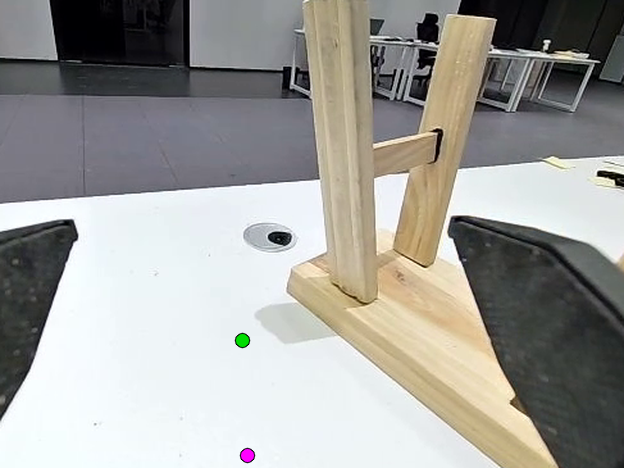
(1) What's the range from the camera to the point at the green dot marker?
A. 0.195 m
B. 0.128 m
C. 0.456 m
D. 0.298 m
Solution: D. 0.298 m
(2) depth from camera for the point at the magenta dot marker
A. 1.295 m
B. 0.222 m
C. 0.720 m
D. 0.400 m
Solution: B. 0.222 m
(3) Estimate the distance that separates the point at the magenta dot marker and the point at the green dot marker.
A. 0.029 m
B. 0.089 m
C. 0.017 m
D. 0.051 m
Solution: B. 0.089 m
